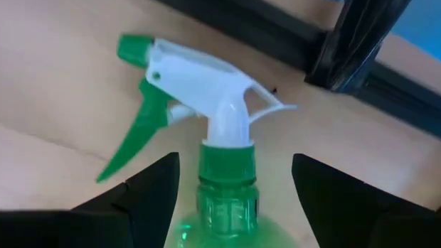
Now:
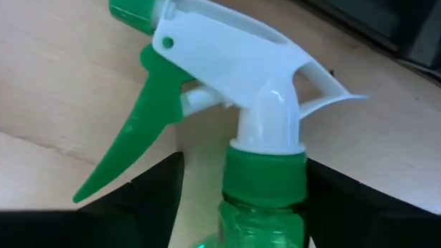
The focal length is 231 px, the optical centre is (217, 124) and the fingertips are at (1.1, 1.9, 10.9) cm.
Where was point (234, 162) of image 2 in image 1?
[205, 155]
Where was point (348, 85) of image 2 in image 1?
[283, 99]
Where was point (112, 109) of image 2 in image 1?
[116, 117]
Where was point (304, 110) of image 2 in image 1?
[252, 117]
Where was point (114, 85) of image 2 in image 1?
[118, 100]
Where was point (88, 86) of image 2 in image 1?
[98, 101]
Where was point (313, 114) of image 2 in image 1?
[259, 120]
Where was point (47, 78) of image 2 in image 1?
[68, 96]
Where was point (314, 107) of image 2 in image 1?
[258, 115]
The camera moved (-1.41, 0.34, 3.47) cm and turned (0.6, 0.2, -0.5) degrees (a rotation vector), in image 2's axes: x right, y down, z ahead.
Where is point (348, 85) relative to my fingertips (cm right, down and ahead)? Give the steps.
Match in image 1: (283, 99)
Lens distortion: small
Without the rotation = (283, 99) rotated by (-0.6, -0.2, 0.5) degrees = (282, 102)
Disparity in x = 282 − 348 = -66 px
Pixels from centre = 282 − 217 = 65 px
Depth = (focal length × move right − pixels from centre × move ahead) / disparity = (231 × (-1.41) − 65 × 3.47) / (-66) = (-325.71 − 225.55) / (-66) = -551.26 / (-66) = 8.4 cm
Right of the camera = (x − centre x) × depth / focal length = (348 − 217) × 8.4 / 231 = 4.8 cm
Down from the camera = (y − centre y) × depth / focal length = (85 − 124) × 8.4 / 231 = -1.4 cm
From the fingertips = (right, down, depth) − fingertips = (4.8, -1.4, 8.4) − (1.1, 1.9, 10.9) = (3.7, -3.3, -2.5) cm
Between the fingers? no
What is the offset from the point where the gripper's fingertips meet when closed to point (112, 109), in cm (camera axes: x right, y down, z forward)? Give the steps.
Match in image 1: (116, 117)
Lens distortion: small
Without the rotation = (116, 117) rotated by (-0.6, -0.2, 0.5) degrees = (115, 119)
Disparity in y = 119 − 109 = 10 px
Pixels from centre = 119 − 124 = -5 px
Depth = (focal length × move down − pixels from centre × move ahead) / disparity = (231 × 0.34 − (-5) × 3.47) / 10 = (78.54 − (-17.35)) / 10 = 95.89 / 10 = 9.6 cm
Right of the camera = (x − centre x) × depth / focal length = (112 − 217) × 9.6 / 231 = -4.4 cm
Down from the camera = (y − centre y) × depth / focal length = (109 − 124) × 9.6 / 231 = -0.6 cm
From the fingertips = (right, down, depth) − fingertips = (-4.4, -0.6, 9.6) − (1.1, 1.9, 10.9) = (-5.5, -2.5, -1.3) cm
Between the fingers? no
